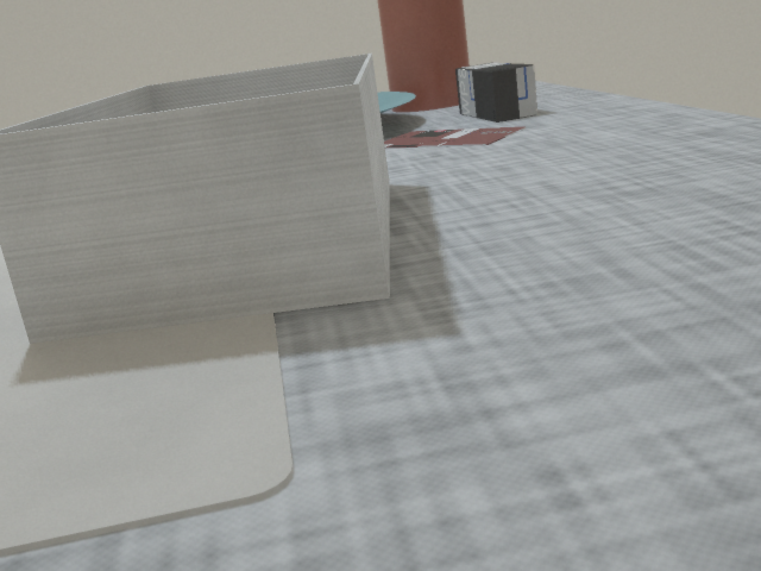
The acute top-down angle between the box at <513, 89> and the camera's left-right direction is 75°.
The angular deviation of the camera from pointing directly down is 72°.
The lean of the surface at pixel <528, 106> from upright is 0°.
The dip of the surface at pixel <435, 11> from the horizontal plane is 90°.
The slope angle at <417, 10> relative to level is 90°.
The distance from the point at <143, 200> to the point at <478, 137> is 299 mm.
